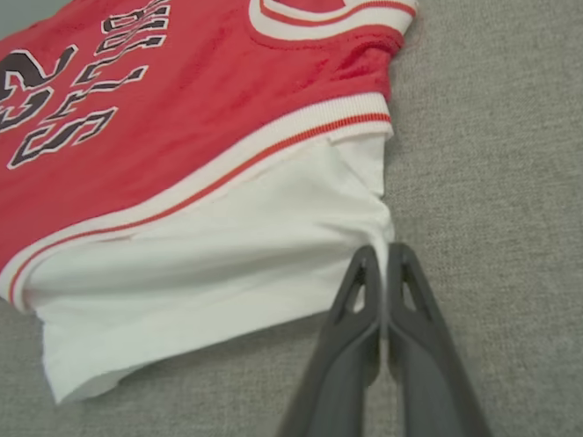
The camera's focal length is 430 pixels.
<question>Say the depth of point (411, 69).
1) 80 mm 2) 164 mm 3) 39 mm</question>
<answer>2</answer>
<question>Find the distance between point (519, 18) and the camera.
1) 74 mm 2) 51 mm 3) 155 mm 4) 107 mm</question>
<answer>3</answer>
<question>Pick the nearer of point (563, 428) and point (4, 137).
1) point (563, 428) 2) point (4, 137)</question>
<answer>1</answer>
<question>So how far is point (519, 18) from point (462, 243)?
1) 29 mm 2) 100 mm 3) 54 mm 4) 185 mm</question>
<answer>2</answer>
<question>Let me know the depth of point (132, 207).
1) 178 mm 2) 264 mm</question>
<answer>1</answer>
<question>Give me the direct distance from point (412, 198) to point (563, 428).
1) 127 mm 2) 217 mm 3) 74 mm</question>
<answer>3</answer>
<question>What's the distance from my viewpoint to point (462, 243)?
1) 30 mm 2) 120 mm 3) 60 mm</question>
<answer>2</answer>
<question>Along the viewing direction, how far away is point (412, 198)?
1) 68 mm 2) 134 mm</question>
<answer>2</answer>
